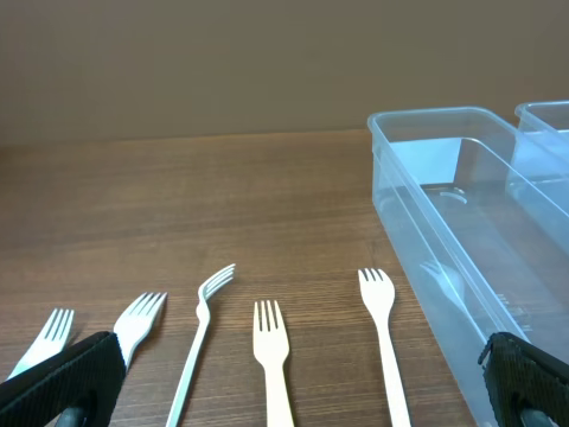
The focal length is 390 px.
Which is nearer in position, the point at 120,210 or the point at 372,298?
the point at 372,298

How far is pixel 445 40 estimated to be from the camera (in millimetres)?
541

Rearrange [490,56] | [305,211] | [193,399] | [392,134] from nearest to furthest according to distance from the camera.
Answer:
[193,399] < [392,134] < [305,211] < [490,56]

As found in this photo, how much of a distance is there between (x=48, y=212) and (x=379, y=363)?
41.1cm

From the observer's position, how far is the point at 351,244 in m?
0.382

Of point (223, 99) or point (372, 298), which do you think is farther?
point (223, 99)

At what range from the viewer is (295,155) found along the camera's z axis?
1.790ft

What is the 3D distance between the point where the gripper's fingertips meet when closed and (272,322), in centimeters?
22.1

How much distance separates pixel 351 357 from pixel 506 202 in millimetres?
255

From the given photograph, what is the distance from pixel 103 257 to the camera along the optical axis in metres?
0.390

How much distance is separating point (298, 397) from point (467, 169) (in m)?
0.315

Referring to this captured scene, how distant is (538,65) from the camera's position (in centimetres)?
56.0

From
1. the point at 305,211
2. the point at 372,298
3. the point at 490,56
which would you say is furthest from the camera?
the point at 490,56

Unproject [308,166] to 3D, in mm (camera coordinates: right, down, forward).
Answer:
(34, -63, 517)

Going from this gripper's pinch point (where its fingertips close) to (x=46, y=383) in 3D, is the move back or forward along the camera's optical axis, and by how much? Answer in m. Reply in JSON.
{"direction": "back", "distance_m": 0.024}

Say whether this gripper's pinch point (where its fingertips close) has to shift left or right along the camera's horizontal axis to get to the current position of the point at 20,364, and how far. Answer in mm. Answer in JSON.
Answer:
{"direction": "left", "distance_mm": 196}

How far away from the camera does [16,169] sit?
0.565 m

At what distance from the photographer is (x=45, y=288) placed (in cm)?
35.9

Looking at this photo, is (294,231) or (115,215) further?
(115,215)

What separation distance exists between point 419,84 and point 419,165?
0.705 feet

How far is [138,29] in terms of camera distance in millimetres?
536

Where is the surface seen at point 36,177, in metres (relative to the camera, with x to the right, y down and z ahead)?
(-0.337, -0.049, 0.541)

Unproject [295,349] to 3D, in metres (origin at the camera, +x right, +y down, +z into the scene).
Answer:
(0.009, 0.102, 0.288)

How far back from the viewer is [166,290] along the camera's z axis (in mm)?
348

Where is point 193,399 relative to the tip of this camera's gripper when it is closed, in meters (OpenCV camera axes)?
(-0.065, 0.091, 0.167)

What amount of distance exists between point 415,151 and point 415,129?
0.025 meters

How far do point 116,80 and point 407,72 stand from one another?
0.431 m
